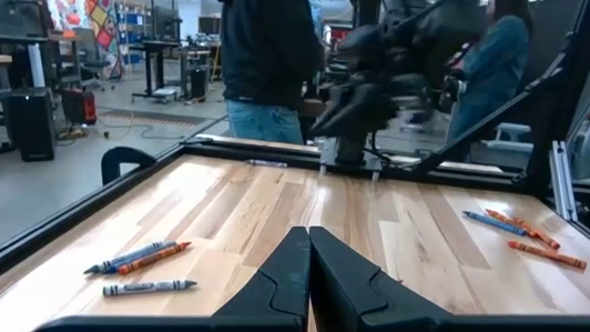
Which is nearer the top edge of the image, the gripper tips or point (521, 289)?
The gripper tips are closer to the top edge than point (521, 289).
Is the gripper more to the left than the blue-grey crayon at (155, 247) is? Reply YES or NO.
NO
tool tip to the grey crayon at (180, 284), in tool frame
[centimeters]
The fingertips need to go 11.3 cm left, 17.2 cm down and 21.9 cm forward.
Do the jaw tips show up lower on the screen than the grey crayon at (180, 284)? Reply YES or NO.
NO.
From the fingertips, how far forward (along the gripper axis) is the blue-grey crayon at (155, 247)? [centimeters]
About 28.8 cm.
